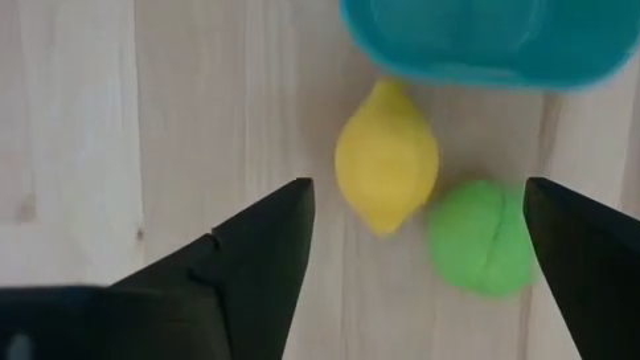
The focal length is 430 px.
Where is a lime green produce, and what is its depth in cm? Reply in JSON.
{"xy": [479, 240], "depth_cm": 17.6}
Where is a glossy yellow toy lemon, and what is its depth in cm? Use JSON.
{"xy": [388, 154], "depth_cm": 16.7}
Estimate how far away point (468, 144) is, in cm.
20.4
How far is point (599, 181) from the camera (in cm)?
21.4
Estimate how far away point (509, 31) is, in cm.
19.5
